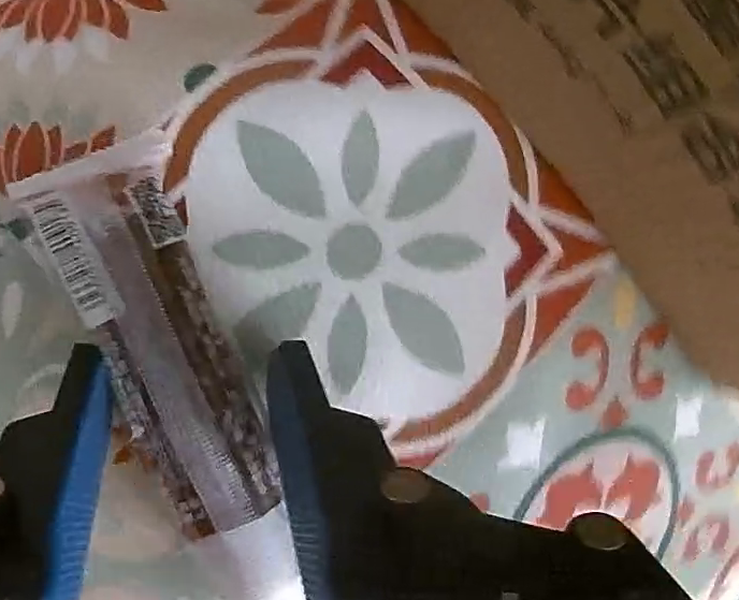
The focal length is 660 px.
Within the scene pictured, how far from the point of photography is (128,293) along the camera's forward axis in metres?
0.111

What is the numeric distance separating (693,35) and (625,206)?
52 millimetres

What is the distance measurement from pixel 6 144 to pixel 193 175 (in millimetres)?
40

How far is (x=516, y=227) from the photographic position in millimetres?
145

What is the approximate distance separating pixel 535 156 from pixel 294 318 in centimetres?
6.6

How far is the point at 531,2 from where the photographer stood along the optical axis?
0.347ft

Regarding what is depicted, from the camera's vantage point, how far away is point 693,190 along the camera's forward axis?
11.0cm

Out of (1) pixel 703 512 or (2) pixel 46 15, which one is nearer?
(2) pixel 46 15

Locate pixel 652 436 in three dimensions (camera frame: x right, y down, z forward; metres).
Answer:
(0.072, 0.035, 0.154)

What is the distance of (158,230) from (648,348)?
0.117 metres

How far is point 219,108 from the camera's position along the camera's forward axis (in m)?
0.128

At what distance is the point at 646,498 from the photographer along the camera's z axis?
6.04 inches

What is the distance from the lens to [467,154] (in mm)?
142

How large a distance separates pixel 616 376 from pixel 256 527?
8.9 cm

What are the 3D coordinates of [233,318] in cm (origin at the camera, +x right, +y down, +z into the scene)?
(-2.7, 0.4, 12.9)

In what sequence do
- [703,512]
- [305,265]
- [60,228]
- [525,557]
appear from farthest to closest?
[703,512] > [305,265] > [60,228] > [525,557]

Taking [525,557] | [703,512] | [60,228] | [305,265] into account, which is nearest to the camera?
[525,557]

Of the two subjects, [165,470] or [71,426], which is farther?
[165,470]

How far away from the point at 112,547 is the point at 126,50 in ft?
0.342

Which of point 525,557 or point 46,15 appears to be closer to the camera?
point 525,557

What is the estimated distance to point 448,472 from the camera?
14.0 centimetres

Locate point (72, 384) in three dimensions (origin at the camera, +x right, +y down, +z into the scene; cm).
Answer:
(-4.6, 1.5, 9.8)

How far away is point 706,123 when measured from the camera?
0.312 ft
